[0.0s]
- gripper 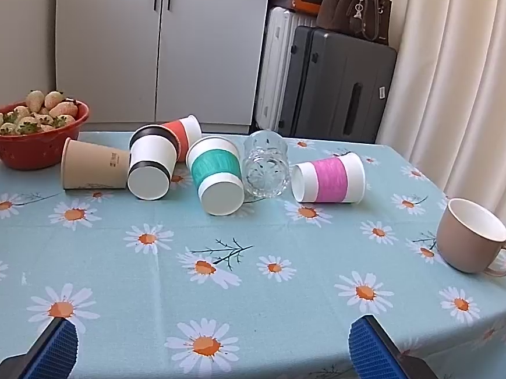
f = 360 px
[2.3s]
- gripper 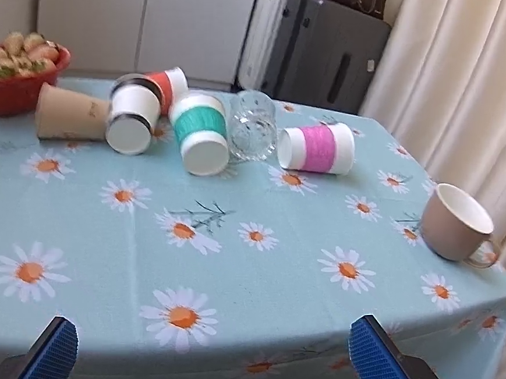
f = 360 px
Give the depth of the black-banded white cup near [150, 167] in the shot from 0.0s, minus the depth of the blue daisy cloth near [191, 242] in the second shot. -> 9.4cm
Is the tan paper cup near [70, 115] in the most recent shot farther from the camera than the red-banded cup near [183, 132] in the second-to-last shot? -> no
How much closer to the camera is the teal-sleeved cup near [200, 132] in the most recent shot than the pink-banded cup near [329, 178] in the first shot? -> 7.3cm
